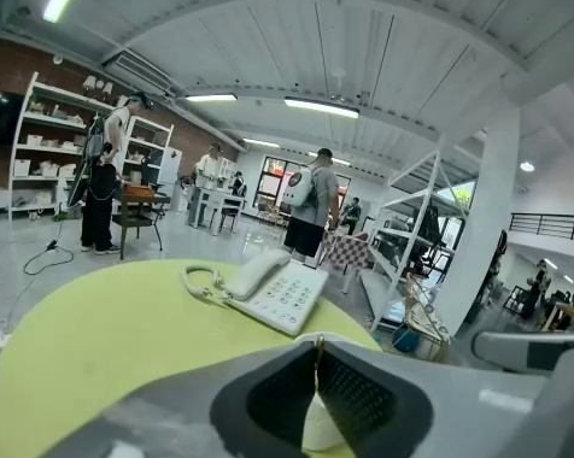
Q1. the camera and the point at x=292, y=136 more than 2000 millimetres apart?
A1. yes

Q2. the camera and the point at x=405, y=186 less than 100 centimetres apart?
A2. no

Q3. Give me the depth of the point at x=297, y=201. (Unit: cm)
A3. 176.3

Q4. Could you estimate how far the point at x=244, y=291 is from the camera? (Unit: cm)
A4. 31.5

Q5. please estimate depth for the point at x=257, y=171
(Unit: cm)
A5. 441.6

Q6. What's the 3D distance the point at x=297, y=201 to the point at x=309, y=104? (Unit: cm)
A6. 153.3

